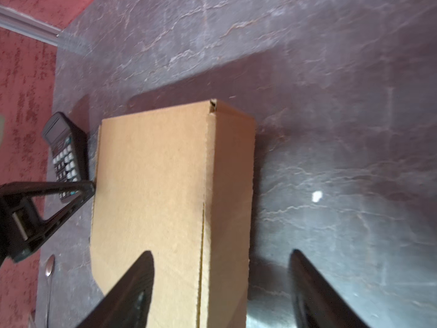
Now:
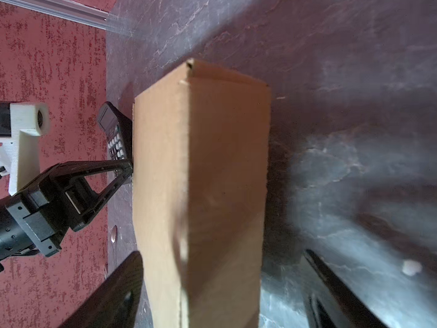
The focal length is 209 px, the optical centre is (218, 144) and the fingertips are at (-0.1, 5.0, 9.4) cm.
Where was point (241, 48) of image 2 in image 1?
[201, 62]
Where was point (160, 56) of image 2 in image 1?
[123, 70]
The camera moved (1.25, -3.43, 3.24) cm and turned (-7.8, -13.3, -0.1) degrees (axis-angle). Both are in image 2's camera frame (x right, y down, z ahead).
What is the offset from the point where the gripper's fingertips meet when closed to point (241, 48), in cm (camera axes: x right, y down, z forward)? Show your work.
Same point in image 1: (201, 62)
Lens distortion: small
With the camera's turn undone = (201, 62) rotated by (7.8, 13.3, 0.1) degrees = (251, 26)
Parallax in y = 26 − 48 = -22 px
Pixels from centre = 26 − 144 = -118 px
Depth = (focal length × move down − pixels from centre × move ahead) / parallax = (209 × (-3.43) − (-118) × 3.24) / (-22) = (-716.87 − (-382.32)) / (-22) = -334.55 / (-22) = 15.2 cm
Right of the camera ≈ 1.7 cm
Down from the camera ≈ -6.5 cm
From the fingertips = (right, down, depth) − fingertips = (1.7, -6.5, 15.2) − (-0.1, 5.0, 9.4) = (1.8, -11.5, 5.8) cm
Between the fingers? no
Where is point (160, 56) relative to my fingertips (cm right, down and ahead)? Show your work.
Same point in image 1: (123, 70)
Lens distortion: small, but non-square pixels can throw off triangulation
Depth ≈ 28.5 cm
Right of the camera ≈ -7.9 cm
Down from the camera ≈ -11.2 cm
From the fingertips = (right, down, depth) − fingertips = (-7.9, -11.2, 28.5) − (-0.1, 5.0, 9.4) = (-7.8, -16.2, 19.1) cm
Between the fingers? no
